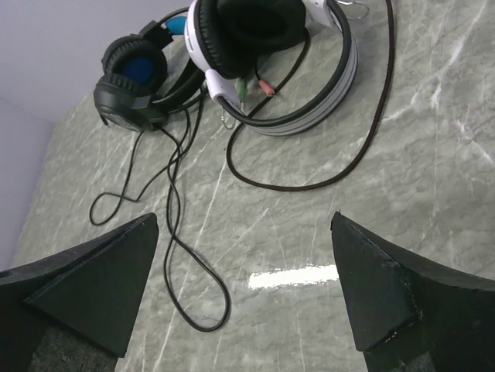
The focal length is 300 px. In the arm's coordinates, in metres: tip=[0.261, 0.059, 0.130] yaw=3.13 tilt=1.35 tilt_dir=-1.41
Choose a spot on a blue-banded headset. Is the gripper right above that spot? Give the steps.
Blue-banded headset: at (128, 101)
Going straight down, the gripper lands at: (348, 259)
Gap right in the picture: about -0.262 m
Gap up in the picture: about 0.237 m
Picture right, in the arm's axes = (cos(yaw), sin(yaw)) = (cos(3.13), sin(3.13)) = (-1.000, 0.012)
Picture up, in the arm's axes = (-sin(yaw), cos(yaw)) = (-0.012, -1.000)
Move = gap right * picture right + gap up * picture up = -0.262 * (-1.000, 0.012) + 0.237 * (-0.012, -1.000) = (0.259, -0.240) m
New position = tip + move = (0.261, 0.059) + (0.259, -0.240) = (0.520, -0.181) m
Length of the move = sqrt(0.259^2 + (-0.240)^2) = 0.353 m
Lined up (within 0.02 m)? 0.353 >= 0.02, so no
